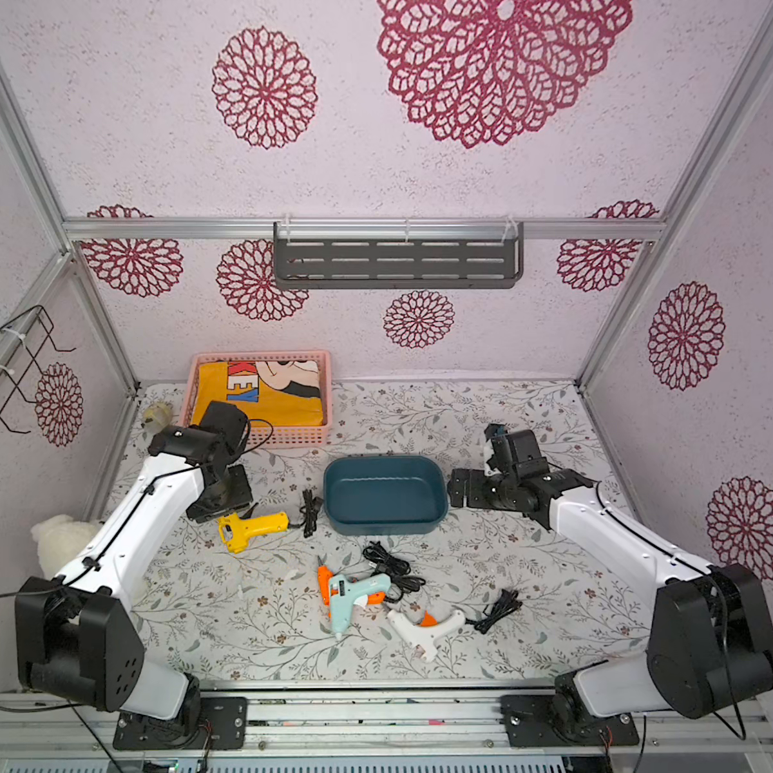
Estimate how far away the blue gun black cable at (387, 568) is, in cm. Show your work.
Edges: (367, 544), (407, 592)
Real size ≈ 11.6 cm
Size in the image = √((407 − 367)² + (592 − 544)²) = 62 px
Focal length ≈ 480 px
Depth = focal length × real size / size in the image = 480 × 11.6 / 62 = 89.8 cm
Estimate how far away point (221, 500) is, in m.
0.705
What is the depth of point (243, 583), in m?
0.907
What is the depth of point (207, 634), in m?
0.847
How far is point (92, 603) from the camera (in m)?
0.419
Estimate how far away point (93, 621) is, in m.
0.410
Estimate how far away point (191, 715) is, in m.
0.670
